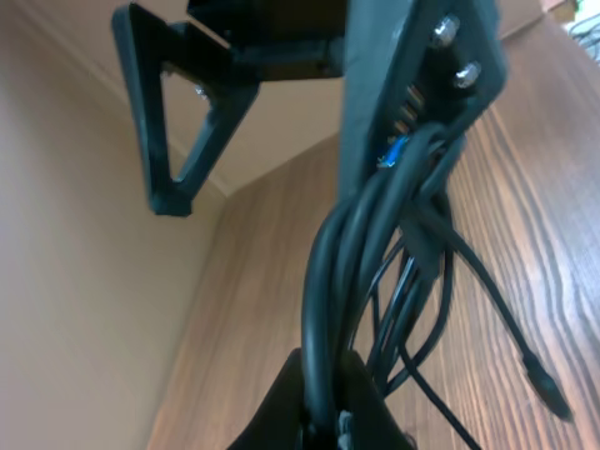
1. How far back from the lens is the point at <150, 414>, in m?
0.700m
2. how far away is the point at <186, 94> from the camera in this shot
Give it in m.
0.889m
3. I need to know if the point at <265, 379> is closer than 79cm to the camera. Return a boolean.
true
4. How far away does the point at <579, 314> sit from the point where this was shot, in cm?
36.3cm
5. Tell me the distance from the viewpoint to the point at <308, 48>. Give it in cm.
16.7cm
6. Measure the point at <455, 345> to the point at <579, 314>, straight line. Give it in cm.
12.3cm
